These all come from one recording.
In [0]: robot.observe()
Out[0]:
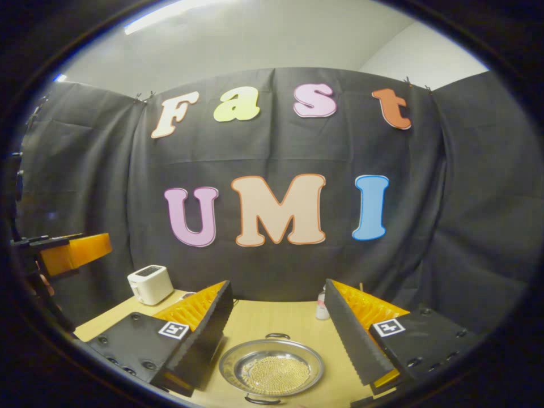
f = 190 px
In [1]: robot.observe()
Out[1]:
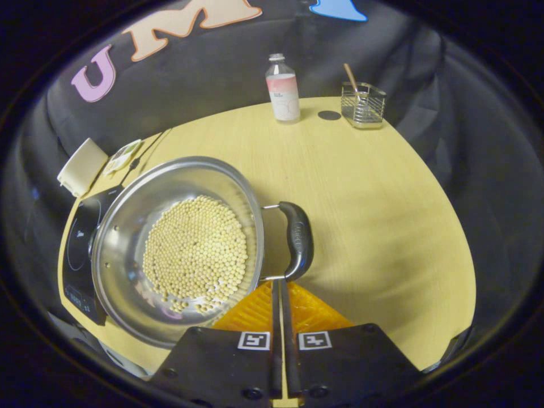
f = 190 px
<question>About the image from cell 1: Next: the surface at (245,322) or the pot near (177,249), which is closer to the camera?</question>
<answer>The surface at (245,322) sits closer.</answer>
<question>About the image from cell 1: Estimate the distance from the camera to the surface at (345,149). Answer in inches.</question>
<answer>It's about 11.8 in away.</answer>
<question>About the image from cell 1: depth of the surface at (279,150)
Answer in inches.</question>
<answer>About 12.9 in.</answer>
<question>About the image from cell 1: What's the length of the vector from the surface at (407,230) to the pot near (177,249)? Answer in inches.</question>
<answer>approx 12.7 in</answer>
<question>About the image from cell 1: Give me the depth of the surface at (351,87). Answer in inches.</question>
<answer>It's 11.8 in away.</answer>
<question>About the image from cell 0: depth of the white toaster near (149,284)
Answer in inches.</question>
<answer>The white toaster near (149,284) sits about 22.7 in away.</answer>
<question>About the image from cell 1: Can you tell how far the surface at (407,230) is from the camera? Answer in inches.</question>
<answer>Maybe 7.6 in.</answer>
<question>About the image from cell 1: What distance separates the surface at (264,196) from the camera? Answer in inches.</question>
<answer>Close to 10.6 in.</answer>
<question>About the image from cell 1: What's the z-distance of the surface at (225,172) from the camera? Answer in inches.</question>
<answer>It's 8.4 in away.</answer>
